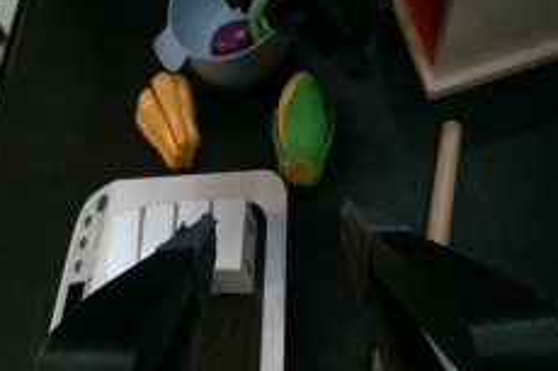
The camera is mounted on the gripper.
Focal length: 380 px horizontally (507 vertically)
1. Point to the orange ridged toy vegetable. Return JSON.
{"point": [168, 122]}
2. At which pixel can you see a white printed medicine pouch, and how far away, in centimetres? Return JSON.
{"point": null, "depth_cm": null}
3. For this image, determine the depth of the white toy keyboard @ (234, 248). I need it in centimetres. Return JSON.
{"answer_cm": 20.5}
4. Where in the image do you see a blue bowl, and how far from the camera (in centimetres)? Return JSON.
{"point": [212, 15], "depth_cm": 32.9}
